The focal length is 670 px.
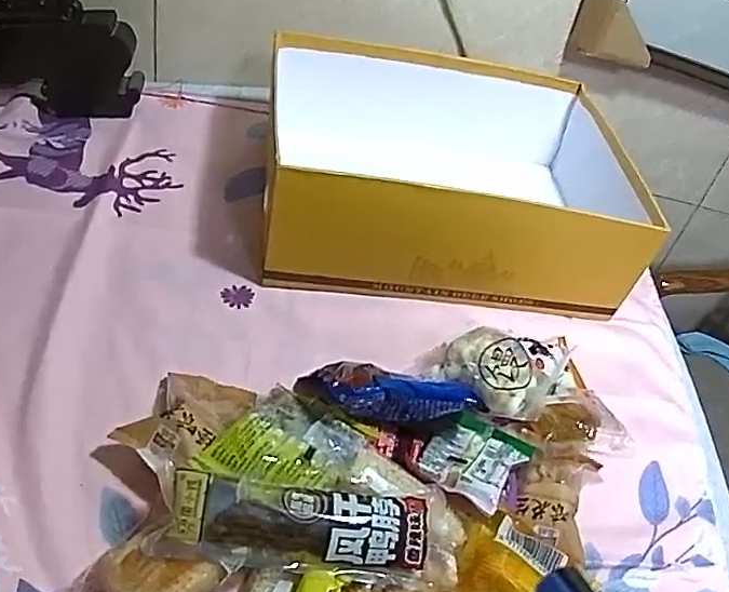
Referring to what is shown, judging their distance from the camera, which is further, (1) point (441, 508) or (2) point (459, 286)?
(2) point (459, 286)

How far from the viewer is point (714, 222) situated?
3.230 feet

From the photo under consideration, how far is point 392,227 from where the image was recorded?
0.499 metres

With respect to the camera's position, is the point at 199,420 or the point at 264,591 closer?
the point at 264,591

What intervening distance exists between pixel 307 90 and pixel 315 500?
0.440 meters

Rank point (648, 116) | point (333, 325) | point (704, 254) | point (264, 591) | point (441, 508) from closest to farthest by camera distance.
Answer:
point (264, 591) < point (441, 508) < point (333, 325) < point (648, 116) < point (704, 254)

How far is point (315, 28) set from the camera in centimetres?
71.2

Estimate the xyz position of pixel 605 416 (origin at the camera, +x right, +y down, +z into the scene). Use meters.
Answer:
(0.205, 0.095, 0.528)

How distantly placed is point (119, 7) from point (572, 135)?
0.510 meters

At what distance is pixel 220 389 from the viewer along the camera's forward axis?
1.471 ft

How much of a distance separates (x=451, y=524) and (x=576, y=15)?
609mm

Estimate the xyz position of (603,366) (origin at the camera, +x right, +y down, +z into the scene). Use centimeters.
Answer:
(21.3, 5.7, 56.3)

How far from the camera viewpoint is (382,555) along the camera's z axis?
0.349 m

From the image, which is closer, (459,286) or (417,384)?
(417,384)

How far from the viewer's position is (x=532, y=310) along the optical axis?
1.916ft

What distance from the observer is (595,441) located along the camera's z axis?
0.507m

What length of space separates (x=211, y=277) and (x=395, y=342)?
6.27 inches

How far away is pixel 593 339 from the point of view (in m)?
0.581

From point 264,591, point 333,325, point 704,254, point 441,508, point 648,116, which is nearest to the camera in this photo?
point 264,591

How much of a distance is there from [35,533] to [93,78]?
470mm

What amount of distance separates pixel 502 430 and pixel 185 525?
0.761ft

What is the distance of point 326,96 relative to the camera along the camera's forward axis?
66.1 cm

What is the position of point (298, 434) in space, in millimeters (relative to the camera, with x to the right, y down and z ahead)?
(-41, 86, 407)
